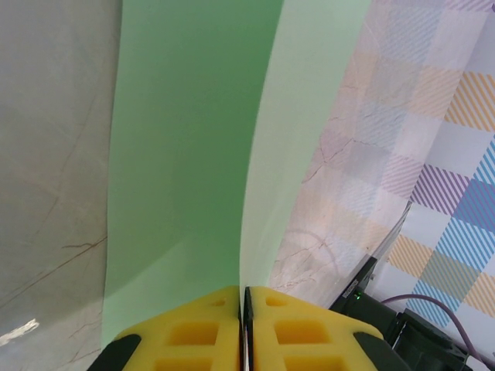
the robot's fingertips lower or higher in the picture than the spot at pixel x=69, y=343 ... higher
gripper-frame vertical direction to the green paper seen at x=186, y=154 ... up
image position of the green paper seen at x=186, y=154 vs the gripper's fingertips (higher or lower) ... higher
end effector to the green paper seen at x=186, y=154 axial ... 1.7 cm
